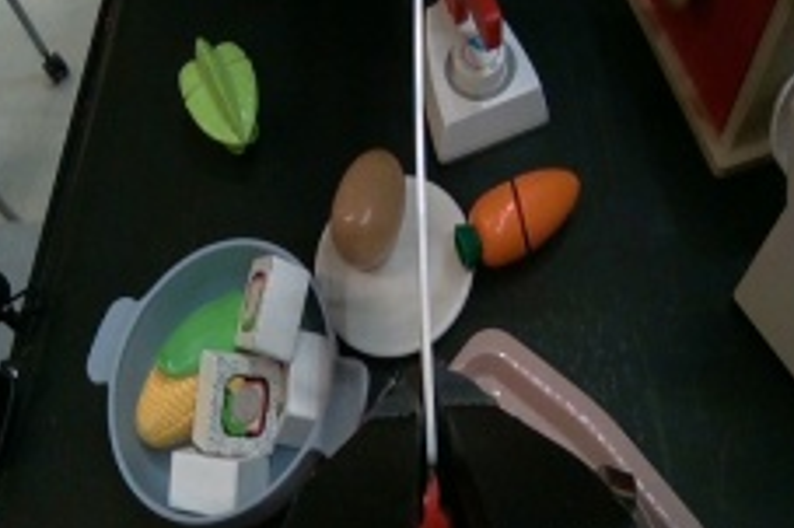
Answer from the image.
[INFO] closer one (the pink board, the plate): The pink board
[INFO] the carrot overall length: 0.079 m
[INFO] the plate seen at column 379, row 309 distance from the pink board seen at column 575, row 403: 0.121 m
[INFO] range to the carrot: 0.319 m
